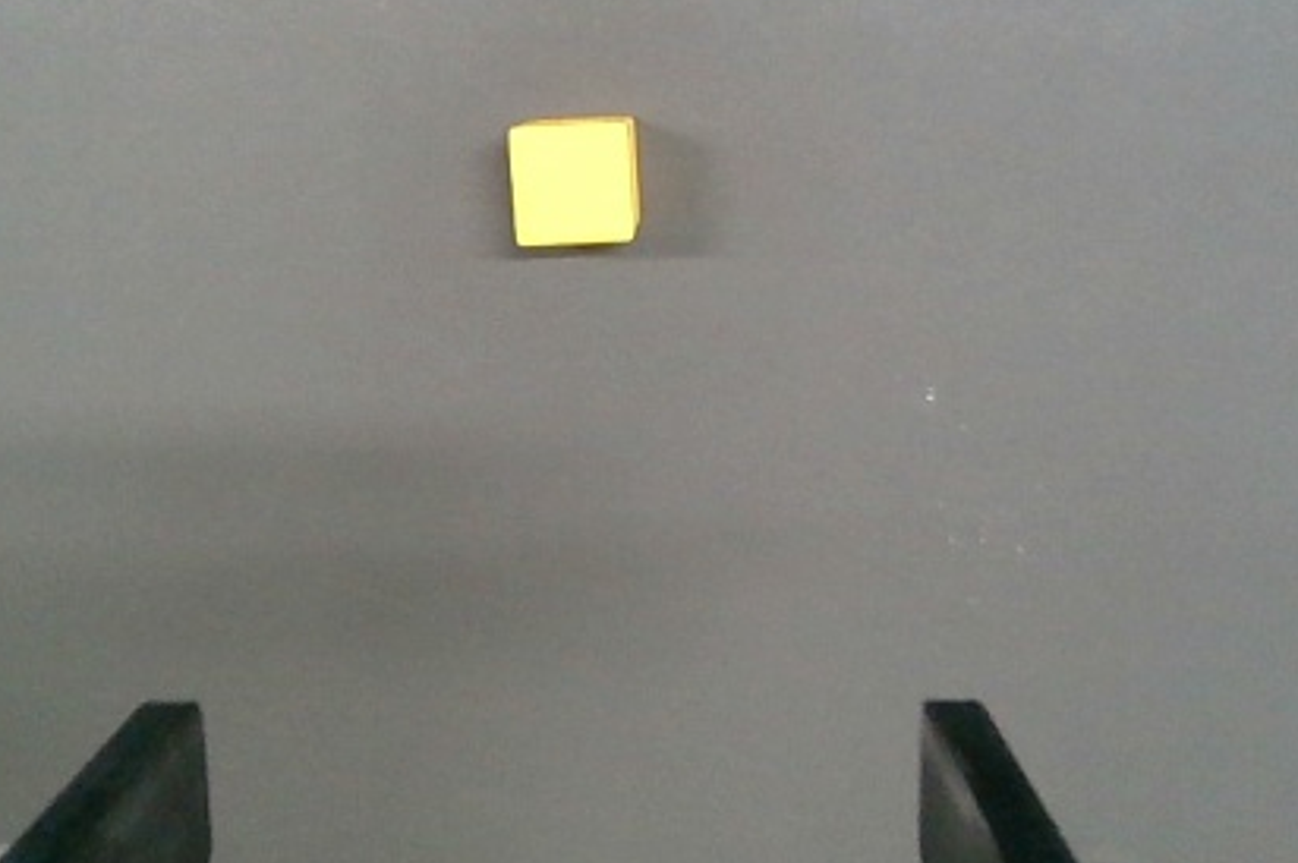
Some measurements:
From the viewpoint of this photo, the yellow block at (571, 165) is 51 centimeters away.
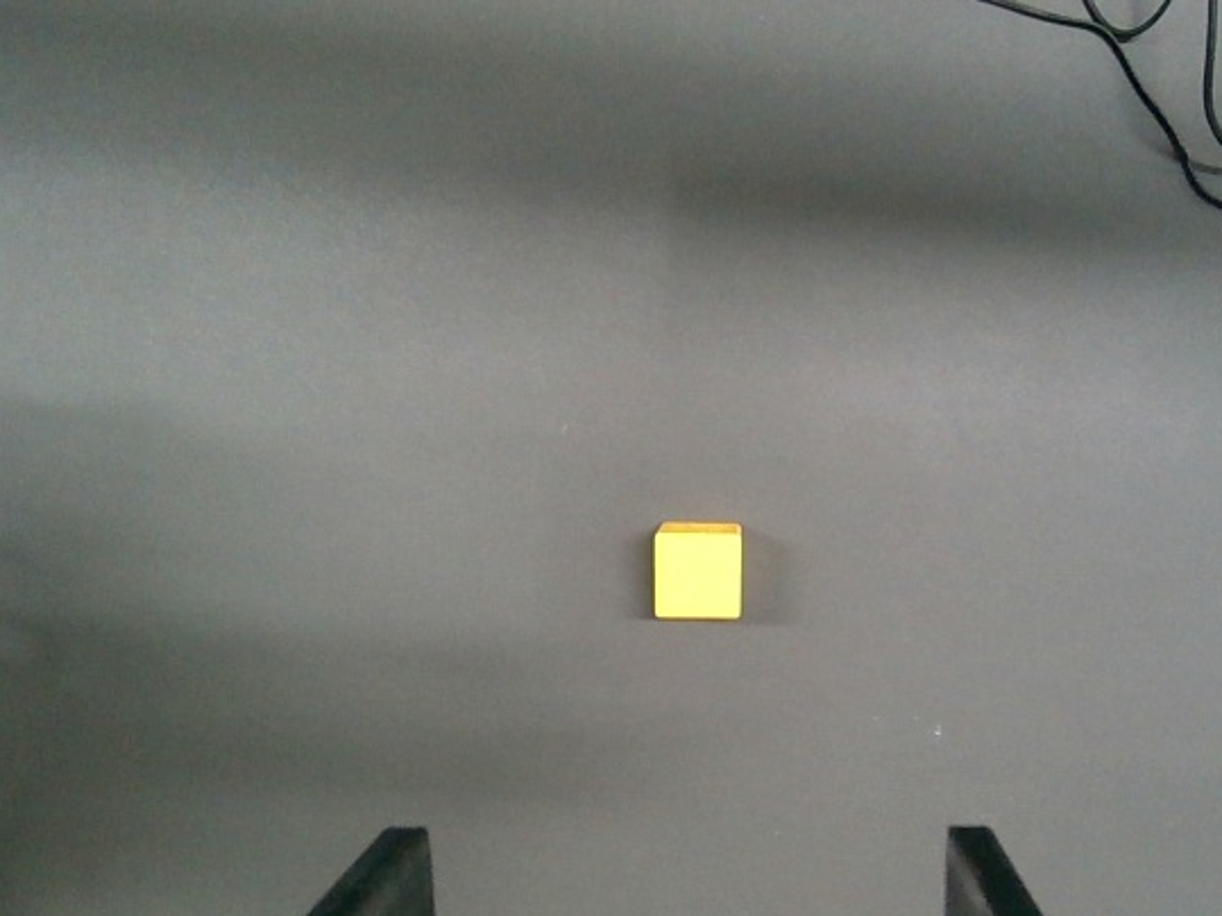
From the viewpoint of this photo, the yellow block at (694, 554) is 51 centimeters away.
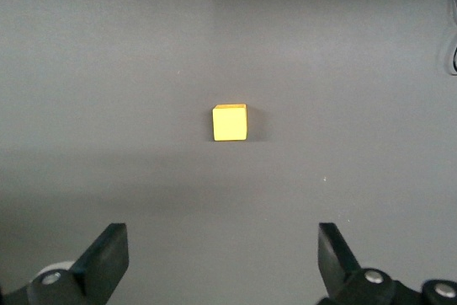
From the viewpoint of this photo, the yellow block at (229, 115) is 50 centimeters away.
